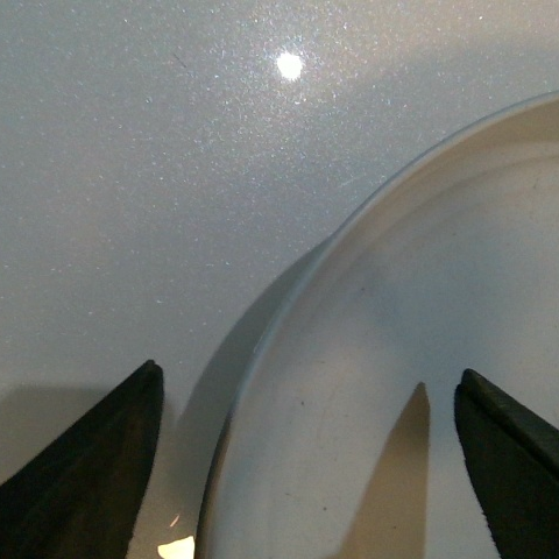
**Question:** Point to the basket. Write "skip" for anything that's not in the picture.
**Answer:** skip

